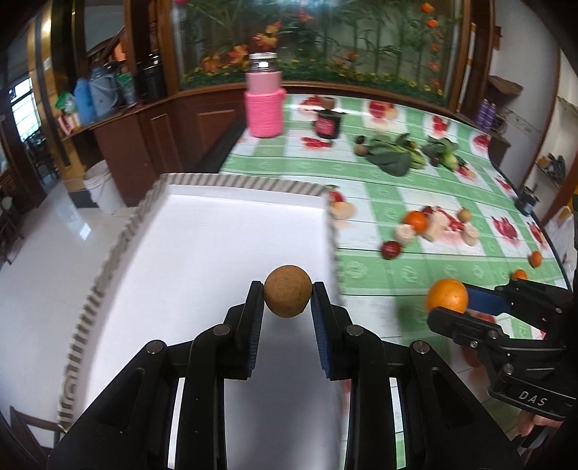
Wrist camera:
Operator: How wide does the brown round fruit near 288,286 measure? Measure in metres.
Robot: ~0.024m
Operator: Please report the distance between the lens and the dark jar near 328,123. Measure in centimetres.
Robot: ~42.6cm
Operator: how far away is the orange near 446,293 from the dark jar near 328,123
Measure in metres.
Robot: ~0.417m
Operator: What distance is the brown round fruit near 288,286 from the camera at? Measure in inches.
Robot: ~4.3in
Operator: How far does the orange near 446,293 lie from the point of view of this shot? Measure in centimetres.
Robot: ~11.6cm
